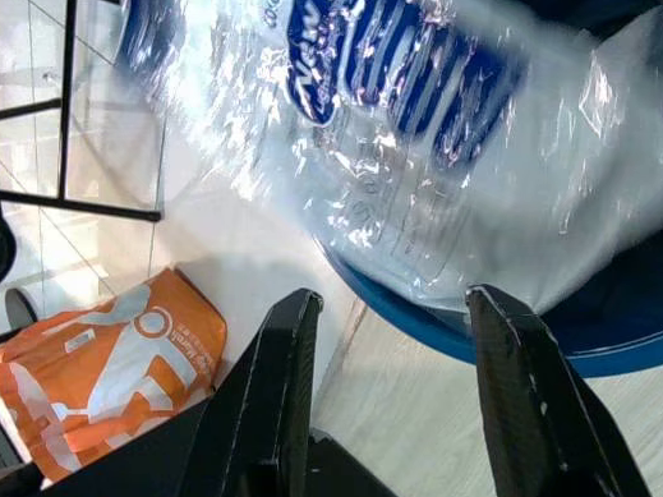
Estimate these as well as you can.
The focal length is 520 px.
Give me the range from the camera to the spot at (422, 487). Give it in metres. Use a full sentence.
Seen from the camera, the spot at (422, 487) lies at a depth of 0.727 m.
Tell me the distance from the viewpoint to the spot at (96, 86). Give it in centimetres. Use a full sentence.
The spot at (96, 86) has a depth from the camera of 103.0 cm.
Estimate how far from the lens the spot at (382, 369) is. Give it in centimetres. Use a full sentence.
The distance between the lens and the spot at (382, 369) is 71.6 cm.
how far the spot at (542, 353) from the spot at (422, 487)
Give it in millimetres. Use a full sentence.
The spot at (542, 353) and the spot at (422, 487) sit about 731 mm from each other.
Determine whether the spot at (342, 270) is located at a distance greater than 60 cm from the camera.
no
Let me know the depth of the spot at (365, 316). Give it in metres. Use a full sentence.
The z-distance from the camera to the spot at (365, 316) is 0.712 m.
